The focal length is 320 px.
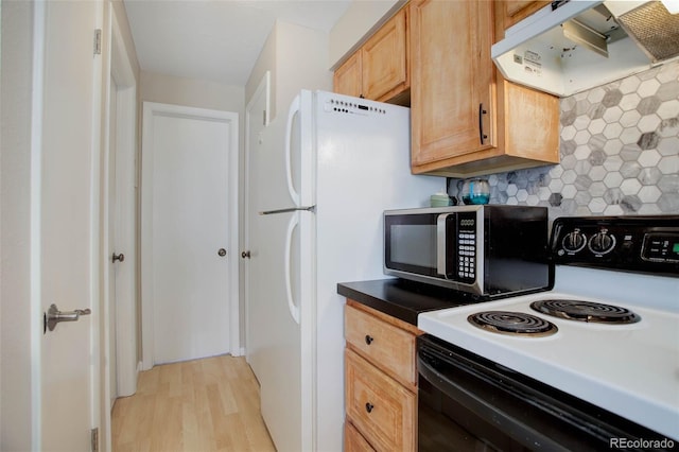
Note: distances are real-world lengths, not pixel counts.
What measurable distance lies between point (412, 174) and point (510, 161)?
44 centimetres

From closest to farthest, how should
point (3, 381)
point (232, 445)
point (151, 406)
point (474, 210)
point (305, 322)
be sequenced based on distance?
point (3, 381), point (474, 210), point (305, 322), point (232, 445), point (151, 406)

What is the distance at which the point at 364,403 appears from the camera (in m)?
1.23

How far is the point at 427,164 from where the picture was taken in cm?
144

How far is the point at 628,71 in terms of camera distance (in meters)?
1.05

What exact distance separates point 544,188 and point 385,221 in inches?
25.8

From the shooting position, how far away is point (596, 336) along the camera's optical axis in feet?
2.41

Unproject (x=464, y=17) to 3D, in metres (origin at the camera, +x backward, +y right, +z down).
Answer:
(-1.21, 0.47, -0.79)

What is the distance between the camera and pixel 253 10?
1.98 meters

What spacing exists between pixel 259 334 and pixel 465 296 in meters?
1.36

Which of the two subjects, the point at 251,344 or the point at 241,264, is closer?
the point at 251,344

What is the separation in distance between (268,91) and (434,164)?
1348 mm

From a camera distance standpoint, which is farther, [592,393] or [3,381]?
[3,381]

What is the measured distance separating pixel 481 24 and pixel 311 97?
686 millimetres

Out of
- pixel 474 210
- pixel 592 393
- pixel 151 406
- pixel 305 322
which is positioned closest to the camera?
pixel 592 393

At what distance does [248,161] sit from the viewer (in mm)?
2926

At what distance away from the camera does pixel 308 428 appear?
1341 millimetres

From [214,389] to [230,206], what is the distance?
1.53 meters

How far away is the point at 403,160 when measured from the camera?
154 cm

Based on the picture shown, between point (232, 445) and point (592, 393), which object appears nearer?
point (592, 393)

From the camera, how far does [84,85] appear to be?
48.6 inches

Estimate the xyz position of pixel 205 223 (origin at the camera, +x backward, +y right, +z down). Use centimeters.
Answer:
(-293, -123, -2)

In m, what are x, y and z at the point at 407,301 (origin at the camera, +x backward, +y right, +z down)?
(-1.08, 0.23, 0.25)
